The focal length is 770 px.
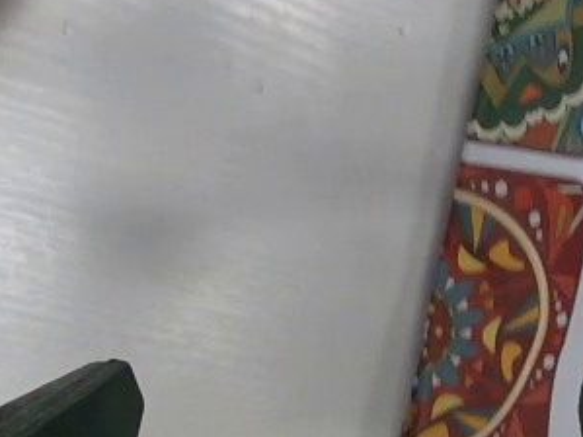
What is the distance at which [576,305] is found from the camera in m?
0.250

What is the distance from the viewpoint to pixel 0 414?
11.4 cm

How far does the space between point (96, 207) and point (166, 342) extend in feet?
0.150

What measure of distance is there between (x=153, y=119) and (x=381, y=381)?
0.110 meters

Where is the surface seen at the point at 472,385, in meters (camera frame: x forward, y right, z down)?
(0.243, 0.060, 0.055)

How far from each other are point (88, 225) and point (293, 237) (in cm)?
5.9

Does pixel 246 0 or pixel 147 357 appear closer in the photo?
pixel 246 0

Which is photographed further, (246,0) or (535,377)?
(535,377)

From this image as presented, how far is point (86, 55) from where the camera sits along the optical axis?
215mm

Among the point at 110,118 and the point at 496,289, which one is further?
the point at 496,289

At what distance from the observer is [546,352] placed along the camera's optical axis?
250mm

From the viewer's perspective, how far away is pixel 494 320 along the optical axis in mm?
244

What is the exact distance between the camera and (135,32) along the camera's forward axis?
215 mm

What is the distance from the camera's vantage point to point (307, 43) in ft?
0.727

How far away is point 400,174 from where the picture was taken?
23.4 centimetres

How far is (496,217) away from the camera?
9.19 inches

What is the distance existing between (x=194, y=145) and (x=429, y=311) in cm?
8.8

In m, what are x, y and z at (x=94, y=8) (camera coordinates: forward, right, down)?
(0.213, -0.051, -0.054)

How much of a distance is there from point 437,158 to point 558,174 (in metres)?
0.040

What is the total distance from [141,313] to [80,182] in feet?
0.138

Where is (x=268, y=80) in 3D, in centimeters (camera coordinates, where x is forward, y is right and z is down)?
(22.3, -0.6, -3.8)
